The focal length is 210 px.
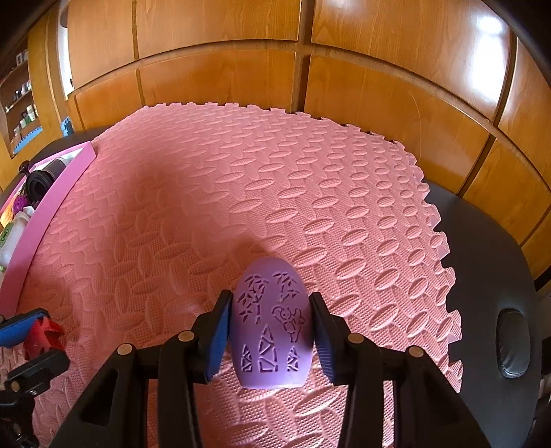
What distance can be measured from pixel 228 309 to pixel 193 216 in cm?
9.3

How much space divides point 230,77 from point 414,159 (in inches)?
13.90

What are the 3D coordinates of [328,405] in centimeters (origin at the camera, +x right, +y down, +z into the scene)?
(3.1, 9.1, 8.9)

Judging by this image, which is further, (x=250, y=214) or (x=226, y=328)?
(x=250, y=214)

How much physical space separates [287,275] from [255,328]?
3.2 centimetres

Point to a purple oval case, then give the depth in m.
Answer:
(271, 324), 0.092 m

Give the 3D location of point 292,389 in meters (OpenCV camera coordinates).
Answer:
(0.012, 0.081, 0.095)

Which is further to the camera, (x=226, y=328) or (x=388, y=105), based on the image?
(x=388, y=105)

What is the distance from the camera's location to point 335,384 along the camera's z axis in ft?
0.204

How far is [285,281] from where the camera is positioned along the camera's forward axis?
0.347 feet

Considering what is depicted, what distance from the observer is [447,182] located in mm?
312

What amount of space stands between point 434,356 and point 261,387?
0.124m

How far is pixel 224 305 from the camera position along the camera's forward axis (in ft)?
0.323

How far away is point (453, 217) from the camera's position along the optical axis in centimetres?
21.1

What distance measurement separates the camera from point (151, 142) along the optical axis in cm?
24.1

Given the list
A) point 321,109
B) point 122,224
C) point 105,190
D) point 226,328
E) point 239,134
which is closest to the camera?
point 226,328

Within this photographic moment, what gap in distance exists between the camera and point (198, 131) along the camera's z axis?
260mm

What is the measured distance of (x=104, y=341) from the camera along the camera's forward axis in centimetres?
9.6
